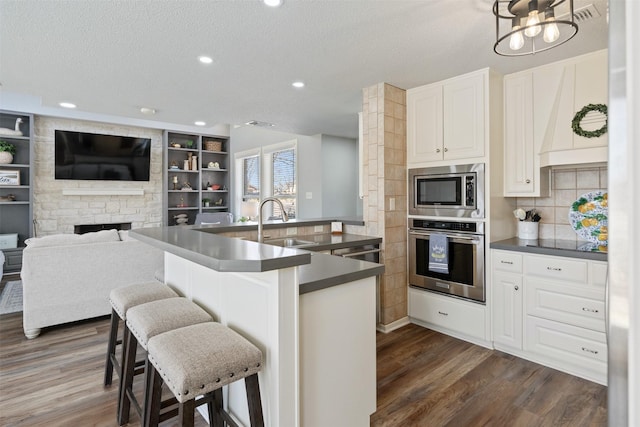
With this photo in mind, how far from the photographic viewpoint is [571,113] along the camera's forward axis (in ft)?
8.53

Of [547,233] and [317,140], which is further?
[317,140]

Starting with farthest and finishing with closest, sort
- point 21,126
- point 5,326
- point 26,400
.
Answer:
point 21,126
point 5,326
point 26,400

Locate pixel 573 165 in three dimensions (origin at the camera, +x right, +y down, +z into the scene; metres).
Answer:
(2.03, -0.38, 2.77)

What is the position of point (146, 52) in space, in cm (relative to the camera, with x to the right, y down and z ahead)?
(-125, -116, 249)

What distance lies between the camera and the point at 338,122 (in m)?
4.75

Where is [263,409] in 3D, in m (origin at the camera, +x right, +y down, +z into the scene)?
(-0.24, 0.83, 1.47)

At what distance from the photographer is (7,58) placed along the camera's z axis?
258cm

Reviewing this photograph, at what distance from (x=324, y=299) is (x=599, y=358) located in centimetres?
210

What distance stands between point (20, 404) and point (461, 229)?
3297mm

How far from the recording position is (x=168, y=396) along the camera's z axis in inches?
86.1

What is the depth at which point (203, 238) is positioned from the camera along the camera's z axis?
5.97 ft

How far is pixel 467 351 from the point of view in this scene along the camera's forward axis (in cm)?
280

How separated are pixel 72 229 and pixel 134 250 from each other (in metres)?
3.60

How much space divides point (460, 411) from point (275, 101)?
10.4 feet

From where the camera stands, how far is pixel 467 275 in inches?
117

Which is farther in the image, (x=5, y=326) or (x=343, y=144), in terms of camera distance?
(x=343, y=144)

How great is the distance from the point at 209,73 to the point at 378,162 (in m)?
1.66

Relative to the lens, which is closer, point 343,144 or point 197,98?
point 197,98

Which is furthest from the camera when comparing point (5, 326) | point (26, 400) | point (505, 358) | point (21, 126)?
point (21, 126)

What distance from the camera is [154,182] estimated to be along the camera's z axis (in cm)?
698

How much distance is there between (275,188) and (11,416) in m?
5.18

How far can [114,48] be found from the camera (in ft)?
7.98
